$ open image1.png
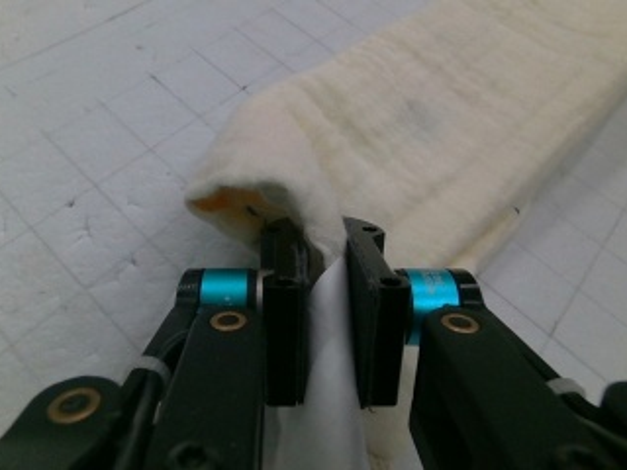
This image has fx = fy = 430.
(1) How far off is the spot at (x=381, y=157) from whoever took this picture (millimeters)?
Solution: 135 mm
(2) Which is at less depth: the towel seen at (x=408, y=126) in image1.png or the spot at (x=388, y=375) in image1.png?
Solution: The spot at (x=388, y=375) in image1.png
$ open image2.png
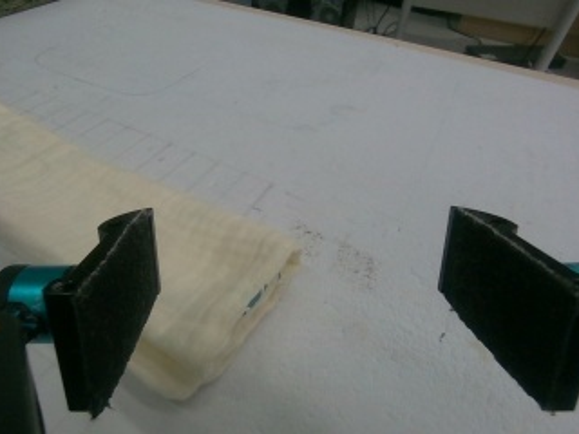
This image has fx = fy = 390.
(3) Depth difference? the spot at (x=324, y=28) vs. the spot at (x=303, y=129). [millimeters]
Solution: 154 mm
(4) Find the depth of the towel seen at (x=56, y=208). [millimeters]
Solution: 204 mm
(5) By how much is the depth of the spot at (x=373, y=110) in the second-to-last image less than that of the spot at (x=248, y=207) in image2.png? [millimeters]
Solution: 83 mm
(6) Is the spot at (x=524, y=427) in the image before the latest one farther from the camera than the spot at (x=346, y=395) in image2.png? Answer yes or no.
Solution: No
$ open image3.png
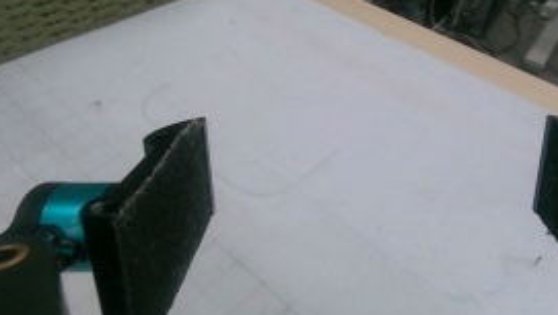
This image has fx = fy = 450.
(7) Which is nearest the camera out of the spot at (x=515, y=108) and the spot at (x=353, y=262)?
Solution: The spot at (x=353, y=262)
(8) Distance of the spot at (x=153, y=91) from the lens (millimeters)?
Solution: 360 mm
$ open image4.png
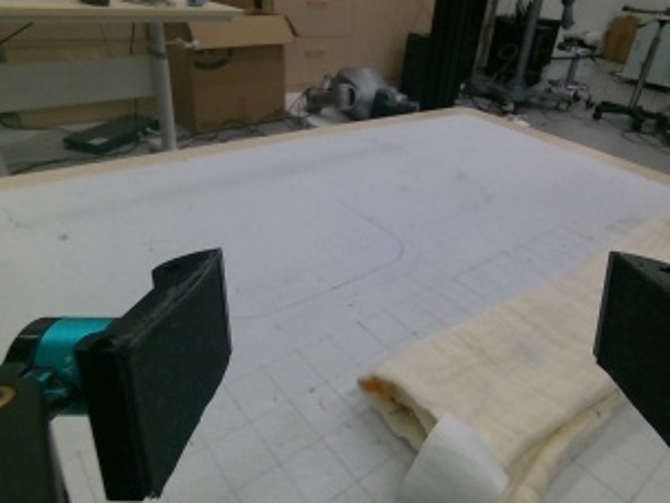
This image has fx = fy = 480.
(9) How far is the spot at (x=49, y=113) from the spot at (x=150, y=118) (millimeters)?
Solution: 460 mm
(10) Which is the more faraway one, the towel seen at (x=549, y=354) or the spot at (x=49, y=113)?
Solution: The spot at (x=49, y=113)
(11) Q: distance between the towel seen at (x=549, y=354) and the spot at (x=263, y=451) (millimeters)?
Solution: 141 mm
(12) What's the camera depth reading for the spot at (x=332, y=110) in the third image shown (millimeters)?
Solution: 344 mm
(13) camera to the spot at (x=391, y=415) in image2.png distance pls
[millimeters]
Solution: 149 mm
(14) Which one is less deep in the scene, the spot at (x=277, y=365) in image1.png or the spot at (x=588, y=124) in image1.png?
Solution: The spot at (x=277, y=365) in image1.png
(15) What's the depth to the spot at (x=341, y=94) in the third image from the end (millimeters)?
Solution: 325 mm
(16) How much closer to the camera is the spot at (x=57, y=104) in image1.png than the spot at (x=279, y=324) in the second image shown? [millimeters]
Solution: 44 mm
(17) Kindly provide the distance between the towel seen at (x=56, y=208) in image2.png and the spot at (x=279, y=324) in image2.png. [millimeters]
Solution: 137 mm
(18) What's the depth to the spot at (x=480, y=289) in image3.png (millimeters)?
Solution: 240 mm
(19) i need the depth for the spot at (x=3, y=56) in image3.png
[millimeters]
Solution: 381 mm
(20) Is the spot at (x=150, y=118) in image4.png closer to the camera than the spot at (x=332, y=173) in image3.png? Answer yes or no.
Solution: No
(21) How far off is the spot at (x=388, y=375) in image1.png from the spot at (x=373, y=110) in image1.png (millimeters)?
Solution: 87 mm
